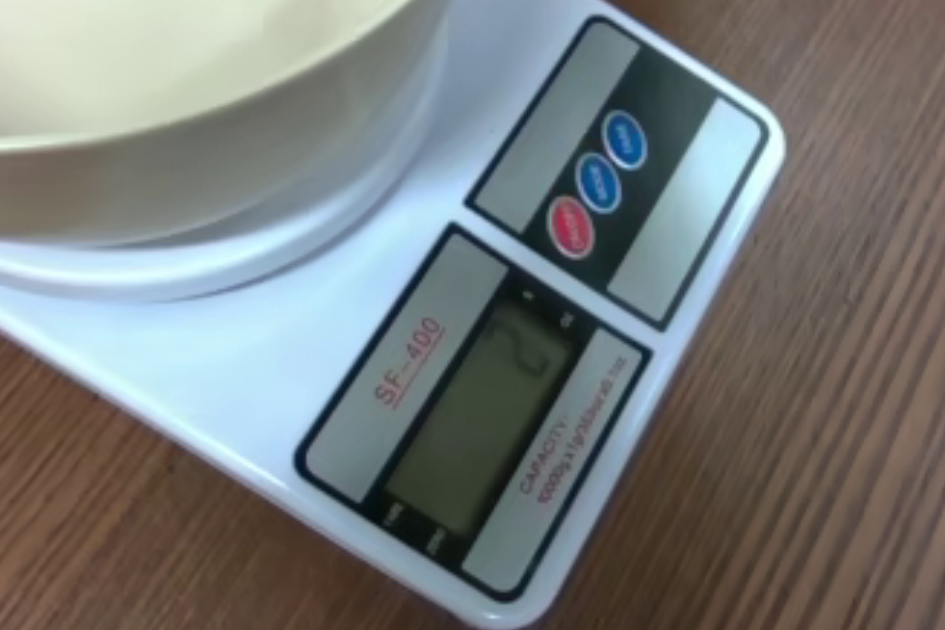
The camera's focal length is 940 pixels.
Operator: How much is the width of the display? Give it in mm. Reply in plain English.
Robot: A grasp on the display requires a jaw opening of about 20 mm.
